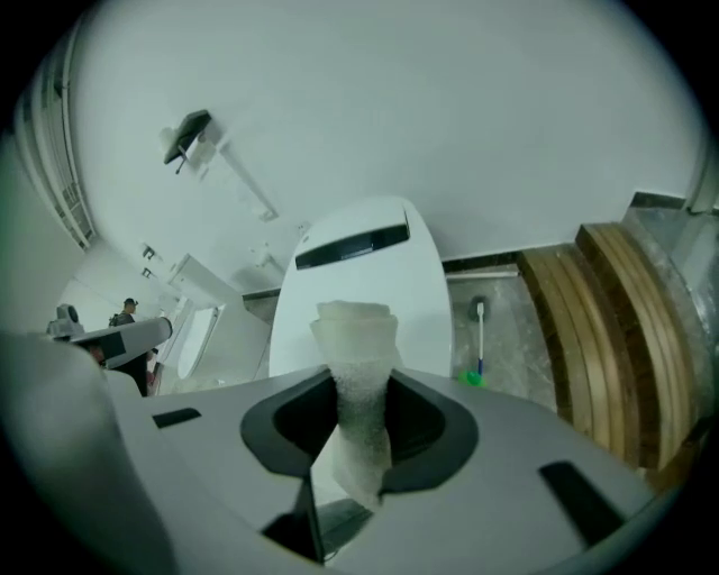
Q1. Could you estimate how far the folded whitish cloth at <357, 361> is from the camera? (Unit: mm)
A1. 85

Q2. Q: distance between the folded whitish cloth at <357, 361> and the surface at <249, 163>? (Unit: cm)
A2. 75.7

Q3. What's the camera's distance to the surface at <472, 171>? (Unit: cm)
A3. 41.9

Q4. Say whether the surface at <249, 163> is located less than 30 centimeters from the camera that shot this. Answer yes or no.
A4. No

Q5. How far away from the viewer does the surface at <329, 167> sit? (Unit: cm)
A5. 49.2

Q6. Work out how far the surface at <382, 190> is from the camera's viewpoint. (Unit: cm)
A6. 53.6

